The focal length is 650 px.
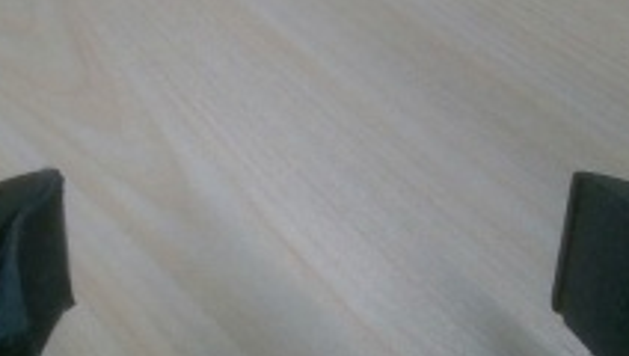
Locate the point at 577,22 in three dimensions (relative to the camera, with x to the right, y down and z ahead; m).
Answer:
(0.063, -0.038, 0.162)

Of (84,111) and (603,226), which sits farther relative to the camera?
(84,111)

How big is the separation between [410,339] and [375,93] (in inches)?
2.31

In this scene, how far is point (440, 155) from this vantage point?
0.475 ft

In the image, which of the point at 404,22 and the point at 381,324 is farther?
the point at 404,22

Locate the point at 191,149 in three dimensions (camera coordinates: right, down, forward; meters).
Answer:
(-0.029, -0.007, 0.150)

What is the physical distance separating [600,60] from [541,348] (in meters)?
0.071

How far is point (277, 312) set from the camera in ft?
0.421

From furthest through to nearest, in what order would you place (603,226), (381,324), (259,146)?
1. (259,146)
2. (381,324)
3. (603,226)

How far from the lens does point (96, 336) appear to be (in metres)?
0.127

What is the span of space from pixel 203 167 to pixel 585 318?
0.085 metres

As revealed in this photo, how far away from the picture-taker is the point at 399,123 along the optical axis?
15.0 cm

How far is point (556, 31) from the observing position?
16.1cm

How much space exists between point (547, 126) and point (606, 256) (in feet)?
0.210

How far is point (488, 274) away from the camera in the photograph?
131mm

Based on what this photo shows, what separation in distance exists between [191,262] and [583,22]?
0.360ft

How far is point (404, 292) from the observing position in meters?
0.130

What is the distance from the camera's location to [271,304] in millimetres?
129

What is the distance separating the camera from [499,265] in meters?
0.132

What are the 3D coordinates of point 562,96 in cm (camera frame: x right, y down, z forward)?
(5.6, -1.9, 15.1)

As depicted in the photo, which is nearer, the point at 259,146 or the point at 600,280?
the point at 600,280

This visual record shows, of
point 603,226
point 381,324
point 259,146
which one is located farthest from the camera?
point 259,146

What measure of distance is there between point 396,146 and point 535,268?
1.51 inches
